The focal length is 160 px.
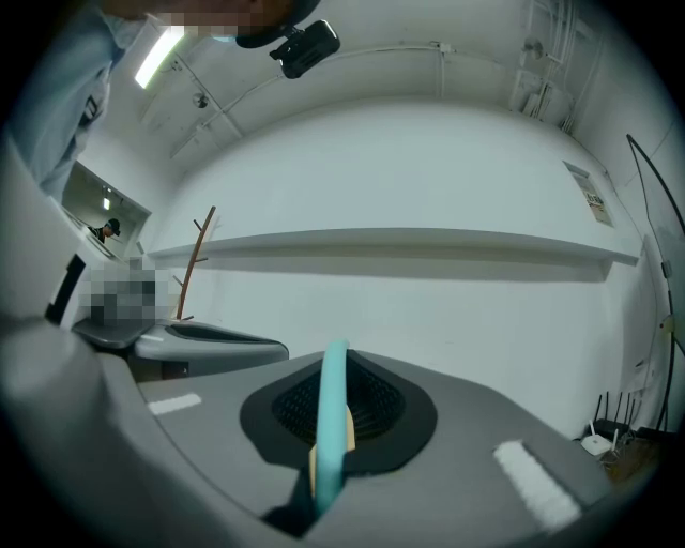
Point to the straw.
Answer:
(333,429)

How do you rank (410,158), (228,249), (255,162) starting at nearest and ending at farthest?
(410,158) → (228,249) → (255,162)

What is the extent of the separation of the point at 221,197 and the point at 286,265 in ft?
3.309

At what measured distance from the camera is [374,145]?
78.9 cm

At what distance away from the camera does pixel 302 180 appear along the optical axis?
837mm

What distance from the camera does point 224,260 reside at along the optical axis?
104.9 cm

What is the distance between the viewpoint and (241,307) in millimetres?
857

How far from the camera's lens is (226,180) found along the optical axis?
123.7cm

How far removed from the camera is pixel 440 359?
51.4cm

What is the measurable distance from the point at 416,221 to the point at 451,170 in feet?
1.178

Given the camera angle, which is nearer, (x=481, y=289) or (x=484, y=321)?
(x=484, y=321)

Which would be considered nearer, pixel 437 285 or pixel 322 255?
pixel 437 285

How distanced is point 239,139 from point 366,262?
2.834 metres

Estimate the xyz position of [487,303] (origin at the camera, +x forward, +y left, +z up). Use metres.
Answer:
(0.521, -0.585, -0.126)

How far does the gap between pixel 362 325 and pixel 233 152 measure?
248.6cm

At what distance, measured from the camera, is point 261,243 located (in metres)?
0.874

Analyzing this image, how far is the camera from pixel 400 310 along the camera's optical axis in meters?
0.619

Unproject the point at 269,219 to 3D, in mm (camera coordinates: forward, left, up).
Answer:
(795, 395, 280)
